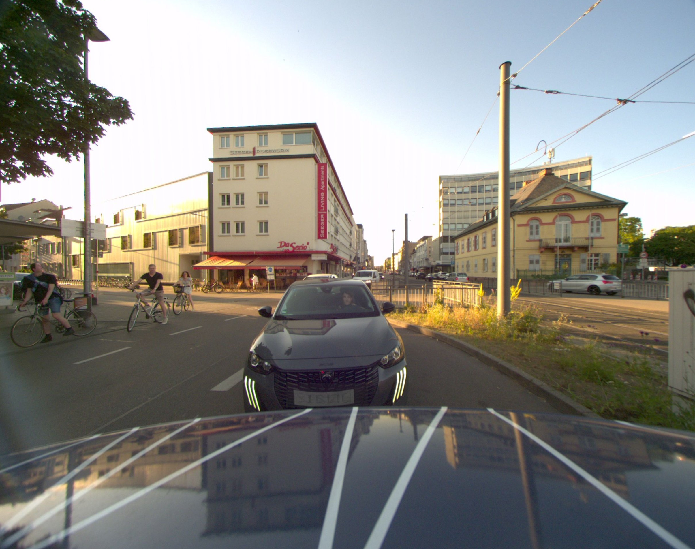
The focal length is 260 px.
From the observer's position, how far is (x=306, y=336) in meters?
3.09

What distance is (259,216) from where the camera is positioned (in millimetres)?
26266

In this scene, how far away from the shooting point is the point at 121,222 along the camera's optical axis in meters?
36.3

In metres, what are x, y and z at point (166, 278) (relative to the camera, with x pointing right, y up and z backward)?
(-20.91, -0.43, -31.09)

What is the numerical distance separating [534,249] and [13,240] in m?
41.4

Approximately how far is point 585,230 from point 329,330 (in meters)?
37.3

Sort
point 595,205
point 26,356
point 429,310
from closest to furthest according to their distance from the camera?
point 26,356 < point 429,310 < point 595,205

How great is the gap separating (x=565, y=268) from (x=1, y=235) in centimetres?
3973

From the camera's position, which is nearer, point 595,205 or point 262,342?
point 262,342

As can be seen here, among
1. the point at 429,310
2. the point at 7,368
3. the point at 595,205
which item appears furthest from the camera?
the point at 595,205

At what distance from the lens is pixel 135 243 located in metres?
34.5

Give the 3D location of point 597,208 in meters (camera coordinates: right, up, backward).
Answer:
(27.49, 7.21, -27.98)

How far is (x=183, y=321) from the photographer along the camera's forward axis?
31.0 ft

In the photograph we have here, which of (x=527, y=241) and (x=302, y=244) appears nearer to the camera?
(x=302, y=244)

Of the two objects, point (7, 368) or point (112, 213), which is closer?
point (7, 368)

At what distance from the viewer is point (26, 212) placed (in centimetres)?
6459

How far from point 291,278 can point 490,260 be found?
29989mm

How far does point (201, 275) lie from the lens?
27.6m

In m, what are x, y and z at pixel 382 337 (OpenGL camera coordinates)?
(0.39, -0.71, -2.94)

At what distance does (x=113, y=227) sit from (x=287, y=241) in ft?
95.5

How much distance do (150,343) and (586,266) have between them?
38.5 meters

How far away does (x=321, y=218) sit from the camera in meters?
26.0

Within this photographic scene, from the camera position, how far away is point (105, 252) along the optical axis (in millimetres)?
38750
